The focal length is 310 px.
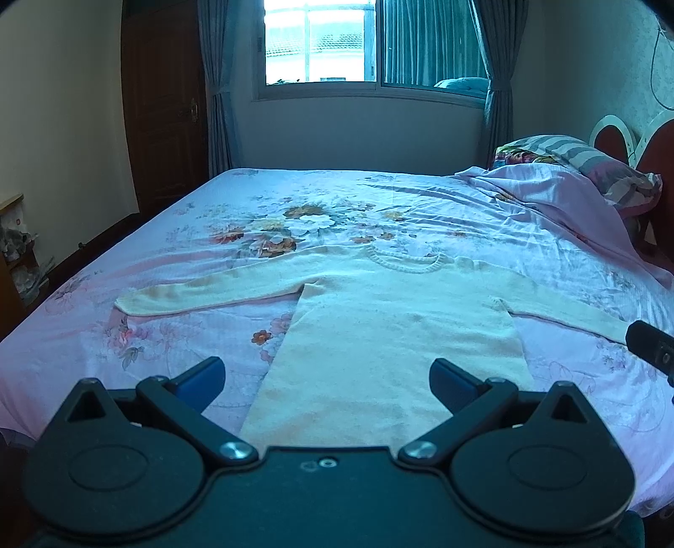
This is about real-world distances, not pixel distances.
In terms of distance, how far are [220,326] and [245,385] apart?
14.3 cm

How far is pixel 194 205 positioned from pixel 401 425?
3.234 feet

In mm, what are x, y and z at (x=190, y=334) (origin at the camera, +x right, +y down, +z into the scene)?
(-224, 78, 469)

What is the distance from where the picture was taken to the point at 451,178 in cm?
130.5

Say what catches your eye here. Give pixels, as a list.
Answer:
- bright window [314, 42]

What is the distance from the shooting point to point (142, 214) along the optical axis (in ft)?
7.87

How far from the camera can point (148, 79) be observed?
179.3 cm

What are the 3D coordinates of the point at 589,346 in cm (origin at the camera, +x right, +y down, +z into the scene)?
(46.0, 10.7, 40.3)

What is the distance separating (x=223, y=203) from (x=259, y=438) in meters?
0.89

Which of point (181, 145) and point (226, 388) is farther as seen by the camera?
point (181, 145)

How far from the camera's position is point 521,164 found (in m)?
0.95

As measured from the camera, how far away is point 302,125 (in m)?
1.93

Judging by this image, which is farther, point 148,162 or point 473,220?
point 148,162

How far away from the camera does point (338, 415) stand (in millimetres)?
338

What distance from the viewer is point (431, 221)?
0.84m

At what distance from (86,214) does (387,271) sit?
2493mm

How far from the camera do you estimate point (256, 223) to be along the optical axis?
2.800 ft

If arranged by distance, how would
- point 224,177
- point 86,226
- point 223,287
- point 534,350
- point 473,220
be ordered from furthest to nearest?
point 86,226 > point 224,177 > point 473,220 > point 223,287 > point 534,350
